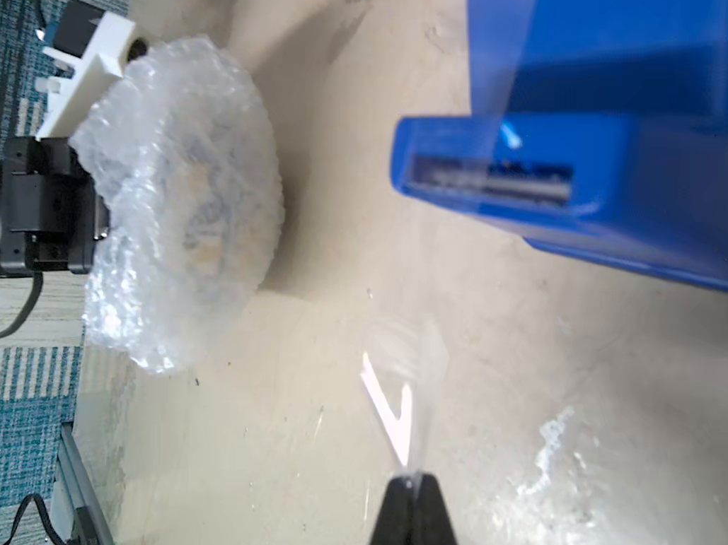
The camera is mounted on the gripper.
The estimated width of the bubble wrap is 65 mm.
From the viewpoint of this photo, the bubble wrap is 169 mm away.
